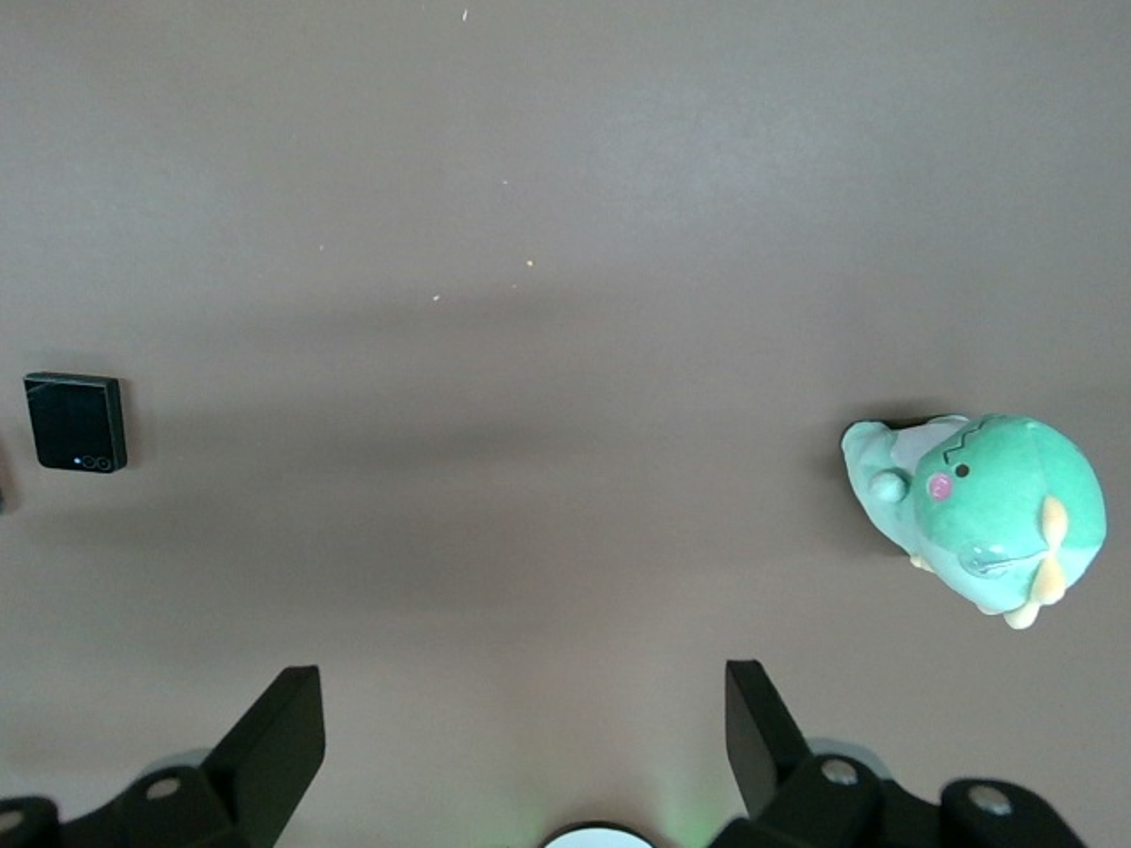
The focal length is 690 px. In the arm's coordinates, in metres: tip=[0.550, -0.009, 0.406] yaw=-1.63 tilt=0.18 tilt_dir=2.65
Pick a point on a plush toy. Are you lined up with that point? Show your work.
Plush toy: pixel (992, 502)
Going straight down, the gripper lands at: (589, 359)
Gap right in the picture ≈ 0.245 m
Gap up in the picture ≈ -0.055 m
Picture right, in the arm's axes = (cos(yaw), sin(yaw)) = (cos(-1.63), sin(-1.63)) = (-0.059, -0.998)
Picture up, in the arm's axes = (-sin(yaw), cos(yaw)) = (0.998, -0.059)
Move = gap right × picture right + gap up × picture up = 0.245 × (-0.059, -0.998) + (-0.055) × (0.998, -0.059) = (-0.069, -0.241) m
Target = tip + move = (0.550, -0.009) + (-0.069, -0.241) = (0.481, -0.250) m
Distance to move = √((-0.069)² + (-0.241)²) = 0.251 m
Lined up (within 0.02 m)? 0.251 ≥ 0.02, so no
